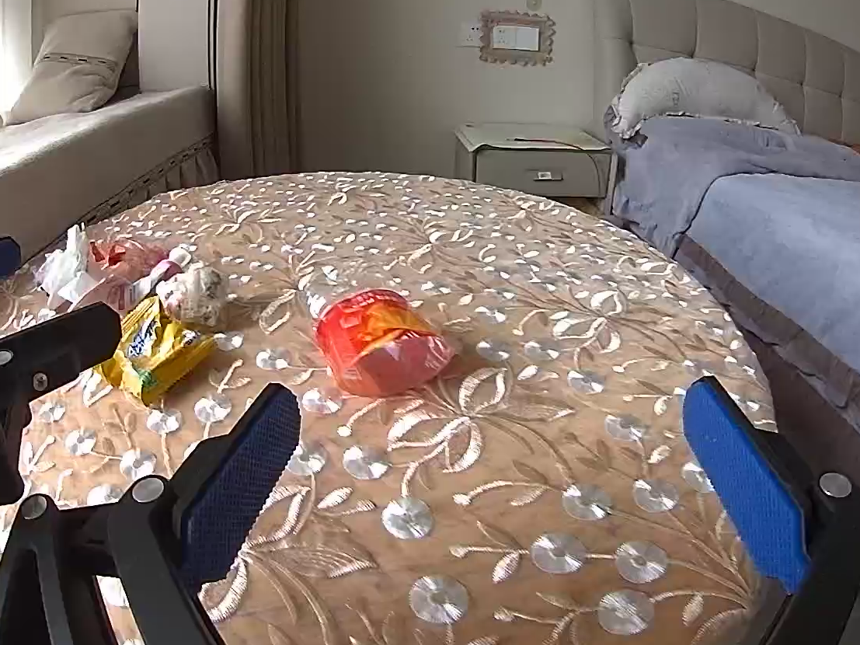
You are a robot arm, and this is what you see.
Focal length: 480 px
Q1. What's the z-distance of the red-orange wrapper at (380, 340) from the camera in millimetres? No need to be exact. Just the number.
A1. 262

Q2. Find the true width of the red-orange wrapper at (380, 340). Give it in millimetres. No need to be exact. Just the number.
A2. 66

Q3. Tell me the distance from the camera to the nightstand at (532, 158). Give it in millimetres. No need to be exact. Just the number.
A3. 1434

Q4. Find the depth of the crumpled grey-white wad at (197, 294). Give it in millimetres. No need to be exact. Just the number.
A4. 306

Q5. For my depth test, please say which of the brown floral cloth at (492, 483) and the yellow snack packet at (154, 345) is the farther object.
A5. yellow snack packet

